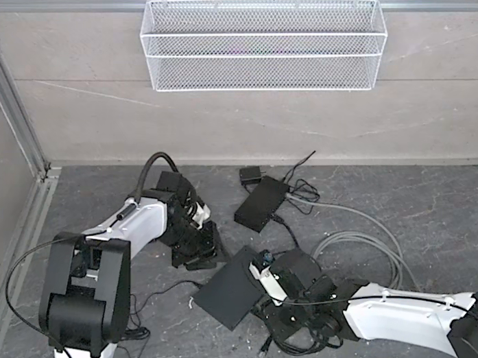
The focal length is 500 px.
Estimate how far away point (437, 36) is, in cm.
101.5
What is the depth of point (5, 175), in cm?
114.4
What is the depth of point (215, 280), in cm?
102.2
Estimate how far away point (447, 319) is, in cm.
53.9
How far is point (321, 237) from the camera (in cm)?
108.7
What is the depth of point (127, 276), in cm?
62.0
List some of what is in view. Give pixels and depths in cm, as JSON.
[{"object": "black power adapter with cable", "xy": [249, 175], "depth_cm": 120.0}, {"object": "long black ethernet cable", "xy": [273, 215], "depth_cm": 112.3}, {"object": "white wire mesh basket", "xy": [182, 53], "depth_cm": 95.9}]
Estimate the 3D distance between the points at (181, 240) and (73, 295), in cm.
31.9
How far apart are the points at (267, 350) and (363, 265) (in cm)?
27.8
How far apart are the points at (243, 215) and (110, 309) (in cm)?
55.2
